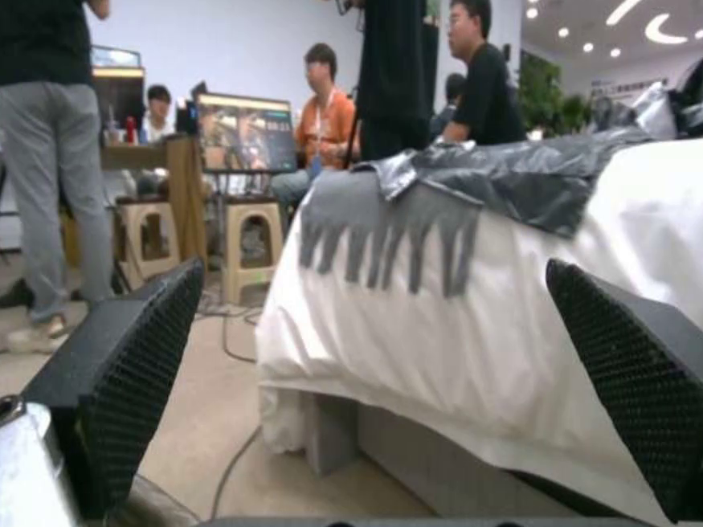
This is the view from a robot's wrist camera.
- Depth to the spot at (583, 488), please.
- Around 40.5 cm
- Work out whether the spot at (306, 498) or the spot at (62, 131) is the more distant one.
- The spot at (62, 131)
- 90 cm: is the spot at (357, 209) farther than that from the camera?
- No
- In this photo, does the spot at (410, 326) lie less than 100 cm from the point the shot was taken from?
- Yes
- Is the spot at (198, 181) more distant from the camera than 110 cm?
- Yes
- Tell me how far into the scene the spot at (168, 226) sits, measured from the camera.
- Around 217.5 cm
